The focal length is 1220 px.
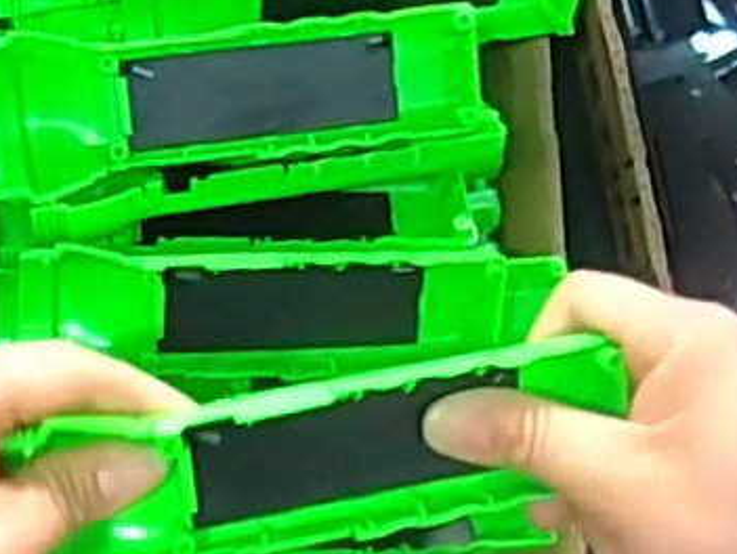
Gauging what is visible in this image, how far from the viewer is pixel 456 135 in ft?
1.352

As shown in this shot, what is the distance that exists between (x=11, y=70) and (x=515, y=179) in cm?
19.7

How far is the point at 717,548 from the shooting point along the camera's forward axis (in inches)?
11.70

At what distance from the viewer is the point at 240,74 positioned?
1.322 feet

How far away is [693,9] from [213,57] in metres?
0.227

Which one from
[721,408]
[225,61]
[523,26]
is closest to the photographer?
[721,408]

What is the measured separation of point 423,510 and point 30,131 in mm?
182

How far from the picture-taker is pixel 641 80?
51.7 cm

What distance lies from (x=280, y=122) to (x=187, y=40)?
0.135ft

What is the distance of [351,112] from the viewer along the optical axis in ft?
1.361

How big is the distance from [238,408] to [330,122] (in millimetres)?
139

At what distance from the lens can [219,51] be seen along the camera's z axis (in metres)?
0.398

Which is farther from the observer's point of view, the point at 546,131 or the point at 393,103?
the point at 546,131

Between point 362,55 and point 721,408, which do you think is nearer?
point 721,408

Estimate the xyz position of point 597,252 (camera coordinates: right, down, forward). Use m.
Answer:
(0.094, -0.010, 0.526)

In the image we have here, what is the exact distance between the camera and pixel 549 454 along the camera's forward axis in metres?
0.319

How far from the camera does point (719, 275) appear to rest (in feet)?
1.738

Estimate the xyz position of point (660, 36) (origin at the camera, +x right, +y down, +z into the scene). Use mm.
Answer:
(115, -96, 512)

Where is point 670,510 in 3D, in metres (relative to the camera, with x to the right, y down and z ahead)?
(0.072, 0.056, 0.303)

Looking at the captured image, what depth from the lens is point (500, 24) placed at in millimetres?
465

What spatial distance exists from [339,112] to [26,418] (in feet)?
0.565

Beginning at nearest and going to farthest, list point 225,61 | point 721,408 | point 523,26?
point 721,408, point 225,61, point 523,26
